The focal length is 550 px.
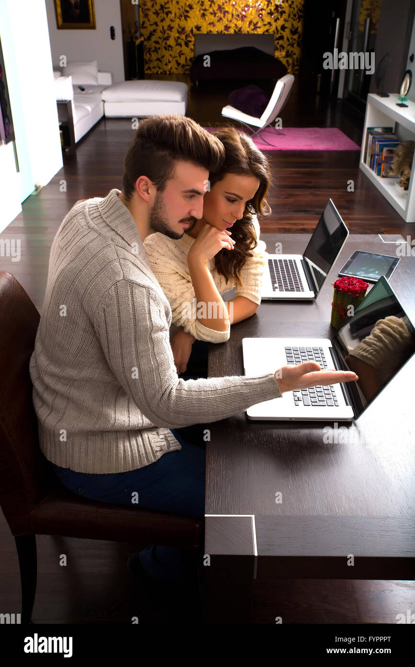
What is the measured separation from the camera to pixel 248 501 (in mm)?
1045

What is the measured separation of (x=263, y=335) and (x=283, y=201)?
361 cm

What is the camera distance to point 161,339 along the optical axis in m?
1.16

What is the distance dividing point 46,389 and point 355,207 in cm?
410

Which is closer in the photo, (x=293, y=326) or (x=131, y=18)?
(x=293, y=326)

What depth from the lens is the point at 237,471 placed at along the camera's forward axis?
1.11m

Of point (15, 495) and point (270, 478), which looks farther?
point (15, 495)

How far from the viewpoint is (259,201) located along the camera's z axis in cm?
173

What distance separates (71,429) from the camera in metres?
1.26

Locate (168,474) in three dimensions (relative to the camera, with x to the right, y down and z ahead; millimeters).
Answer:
(-91, 333, 1308)

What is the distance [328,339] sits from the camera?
5.05 feet

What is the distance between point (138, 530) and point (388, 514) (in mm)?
581

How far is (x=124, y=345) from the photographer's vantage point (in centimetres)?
114

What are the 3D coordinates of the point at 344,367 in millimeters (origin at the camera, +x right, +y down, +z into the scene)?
(344, 86, 1391)

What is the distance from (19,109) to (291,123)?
4.17 m

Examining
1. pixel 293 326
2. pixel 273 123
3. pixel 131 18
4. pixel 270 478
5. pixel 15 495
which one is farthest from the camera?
pixel 131 18

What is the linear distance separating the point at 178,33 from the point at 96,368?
11270 millimetres

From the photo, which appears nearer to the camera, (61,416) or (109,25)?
(61,416)

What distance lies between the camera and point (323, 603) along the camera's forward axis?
1.64m

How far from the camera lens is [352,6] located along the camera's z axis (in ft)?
27.7

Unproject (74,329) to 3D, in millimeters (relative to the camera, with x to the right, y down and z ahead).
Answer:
(-286, -9, 1185)

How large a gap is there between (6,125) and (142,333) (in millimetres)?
3819

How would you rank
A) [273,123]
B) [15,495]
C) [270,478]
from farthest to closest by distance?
[273,123] → [15,495] → [270,478]
